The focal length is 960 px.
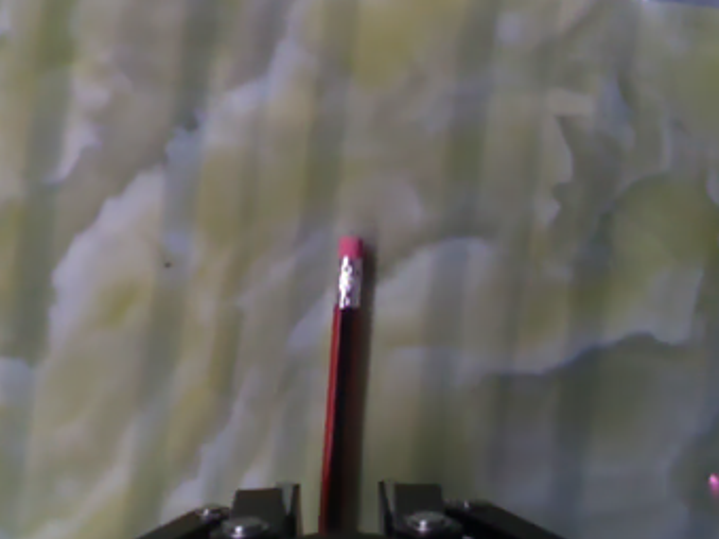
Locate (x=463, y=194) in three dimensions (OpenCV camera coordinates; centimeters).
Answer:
(3.0, -2.2, 27.4)

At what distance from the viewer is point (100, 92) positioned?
27.3 cm

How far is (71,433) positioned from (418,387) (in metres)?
0.10

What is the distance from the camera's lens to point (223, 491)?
278mm

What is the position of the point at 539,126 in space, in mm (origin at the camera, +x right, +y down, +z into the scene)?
(52, -41, 273)

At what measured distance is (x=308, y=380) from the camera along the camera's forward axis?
0.908 feet

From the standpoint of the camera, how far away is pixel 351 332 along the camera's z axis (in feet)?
0.90

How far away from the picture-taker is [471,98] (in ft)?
0.89

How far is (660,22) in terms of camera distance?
0.889 feet

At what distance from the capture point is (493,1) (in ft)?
0.89

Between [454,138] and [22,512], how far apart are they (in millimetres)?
164

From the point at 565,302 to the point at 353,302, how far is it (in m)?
0.06

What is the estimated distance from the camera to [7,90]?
27.4 centimetres

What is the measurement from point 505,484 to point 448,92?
0.373 ft

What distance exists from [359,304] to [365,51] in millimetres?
72

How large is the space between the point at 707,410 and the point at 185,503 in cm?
15.2

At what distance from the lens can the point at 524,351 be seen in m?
0.28

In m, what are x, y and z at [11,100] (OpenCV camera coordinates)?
(-0.100, -0.048, 0.274)
